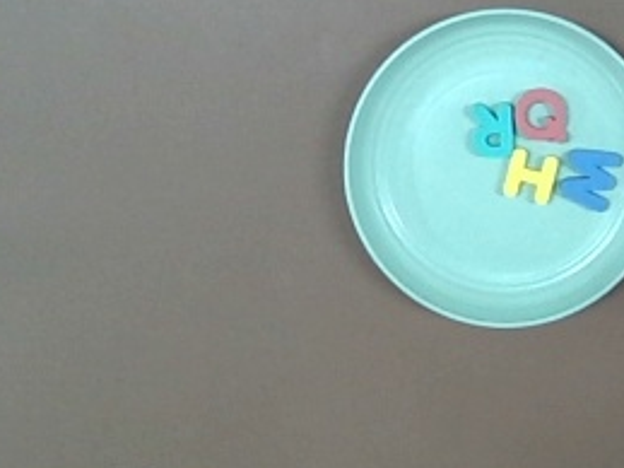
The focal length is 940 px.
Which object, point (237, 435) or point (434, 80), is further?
point (237, 435)

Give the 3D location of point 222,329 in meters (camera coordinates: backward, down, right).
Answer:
(-0.655, 0.063, -0.056)

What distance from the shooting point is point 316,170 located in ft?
2.018

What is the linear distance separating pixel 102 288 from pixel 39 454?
0.132 meters

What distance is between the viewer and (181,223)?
64.2 centimetres

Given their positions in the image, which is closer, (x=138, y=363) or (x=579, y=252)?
(x=579, y=252)

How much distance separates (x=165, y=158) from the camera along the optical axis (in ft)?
2.080

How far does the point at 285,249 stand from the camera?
63.2cm

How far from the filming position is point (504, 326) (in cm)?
58.3

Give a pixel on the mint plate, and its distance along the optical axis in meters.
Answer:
[432, 230], 0.604 meters

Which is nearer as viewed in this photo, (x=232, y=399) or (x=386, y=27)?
(x=386, y=27)

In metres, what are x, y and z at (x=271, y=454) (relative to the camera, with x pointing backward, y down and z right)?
(-0.670, 0.151, -0.025)

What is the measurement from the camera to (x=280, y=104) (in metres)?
0.610

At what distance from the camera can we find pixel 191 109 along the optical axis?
24.52 inches

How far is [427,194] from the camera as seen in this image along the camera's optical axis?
60.0 cm

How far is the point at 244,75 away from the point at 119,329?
0.194 meters

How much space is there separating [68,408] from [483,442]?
286mm
